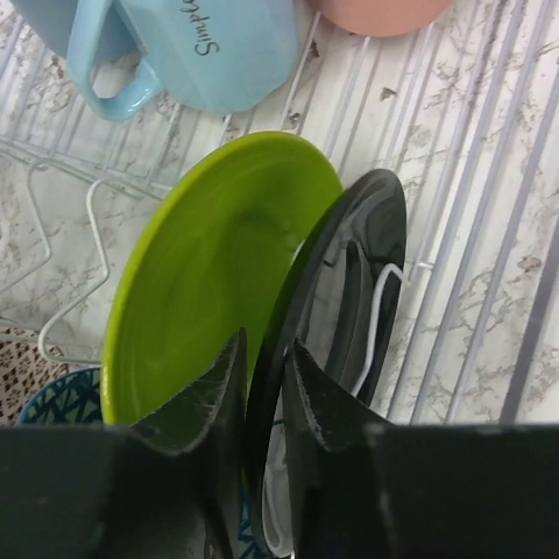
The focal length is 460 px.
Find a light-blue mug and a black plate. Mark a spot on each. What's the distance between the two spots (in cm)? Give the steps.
Light-blue mug: at (219, 55), depth ≈ 19.9 cm
Black plate: at (323, 305), depth ≈ 19.0 cm
Offset across the image ≈ 11.8 cm
Depth offset = 19.9 − 19.0 = 0.9 cm
Total distance = √(offset across the image² + depth offset²) = √(11.8² + 0.9²) = 11.8 cm
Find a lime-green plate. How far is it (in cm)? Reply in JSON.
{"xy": [209, 264], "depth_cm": 16.9}
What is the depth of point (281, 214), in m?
0.189
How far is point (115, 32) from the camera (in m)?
0.238
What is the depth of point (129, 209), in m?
0.273
